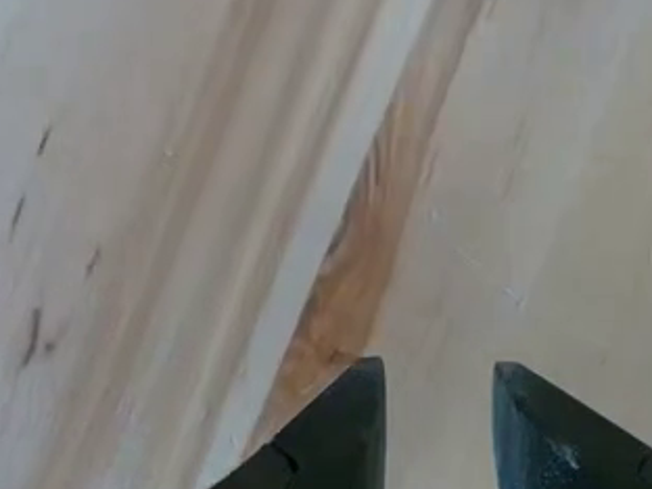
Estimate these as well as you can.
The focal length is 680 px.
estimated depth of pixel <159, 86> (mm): 149
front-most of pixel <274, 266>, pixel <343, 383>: pixel <343, 383>
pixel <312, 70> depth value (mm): 148
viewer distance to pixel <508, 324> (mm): 145
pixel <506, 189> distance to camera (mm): 146
